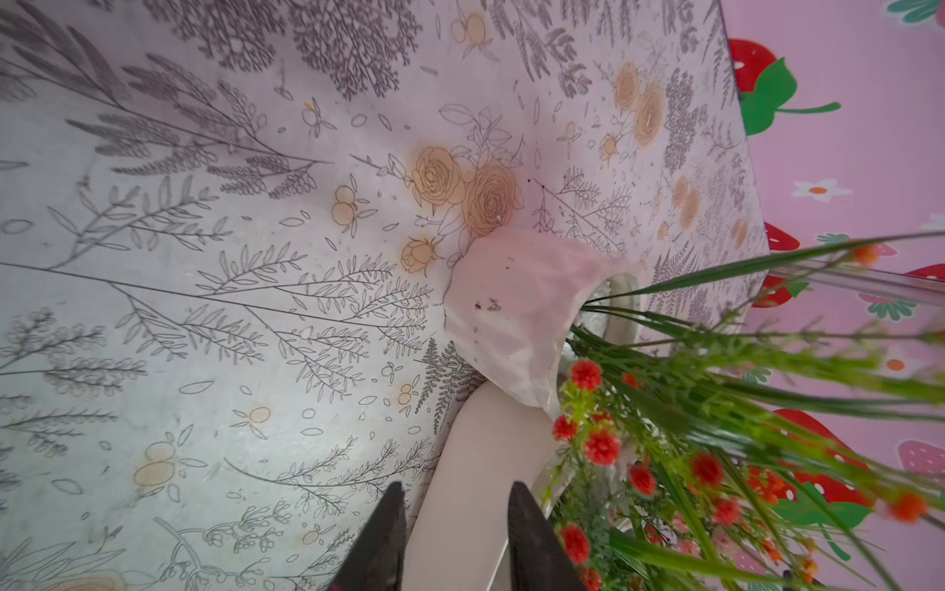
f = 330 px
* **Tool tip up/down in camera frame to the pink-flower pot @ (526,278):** up
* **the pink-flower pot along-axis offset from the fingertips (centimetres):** 8.5
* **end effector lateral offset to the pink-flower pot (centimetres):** right 3.1
